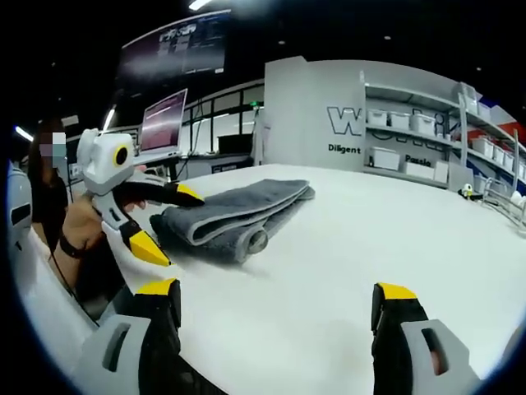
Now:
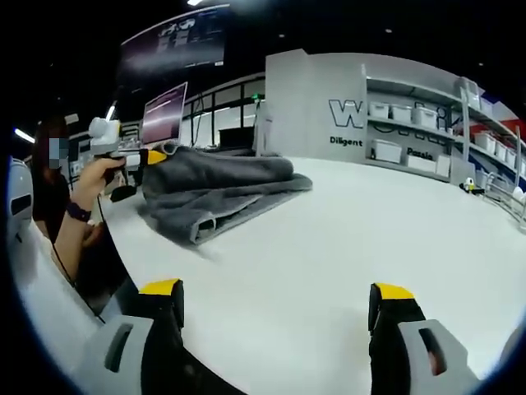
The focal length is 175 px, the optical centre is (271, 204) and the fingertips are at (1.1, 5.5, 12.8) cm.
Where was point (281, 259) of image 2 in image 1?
[285, 272]
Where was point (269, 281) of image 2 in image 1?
[272, 294]
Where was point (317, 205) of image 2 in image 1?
[319, 214]
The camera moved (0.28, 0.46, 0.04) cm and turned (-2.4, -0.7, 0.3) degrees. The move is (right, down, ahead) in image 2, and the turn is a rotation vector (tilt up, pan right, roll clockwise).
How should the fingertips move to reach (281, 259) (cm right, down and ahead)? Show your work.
Same point in image 1: (285, 272)
Lens distortion: small
Corrected for the turn = (285, 272) rotated by (2.4, 0.7, -0.3) degrees = (287, 264)
Shift in x = 287 - 281 = 6 px, too small to triangulate
Depth by eye ≈ 18.3 cm
Right of the camera ≈ 1.1 cm
Down from the camera ≈ 6.0 cm
Offset = (right, down, depth) - fingertips = (1.1, 6.0, 18.3) - (1.1, 5.5, 12.8) = (0.0, 0.5, 5.5) cm
Between the fingers? no
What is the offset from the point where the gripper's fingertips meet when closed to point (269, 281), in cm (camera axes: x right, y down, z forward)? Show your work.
Same point in image 1: (272, 294)
Lens distortion: small
Corrected for the turn = (272, 294) rotated by (2.4, 0.7, -0.3) degrees = (275, 285)
Shift in x = 275 - 269 = 6 px, too small to triangulate
Depth by eye ≈ 15.3 cm
Right of the camera ≈ -0.2 cm
Down from the camera ≈ 7.2 cm
Offset = (right, down, depth) - fingertips = (-0.2, 7.2, 15.3) - (1.1, 5.5, 12.8) = (-1.3, 1.7, 2.5) cm
Between the fingers? no
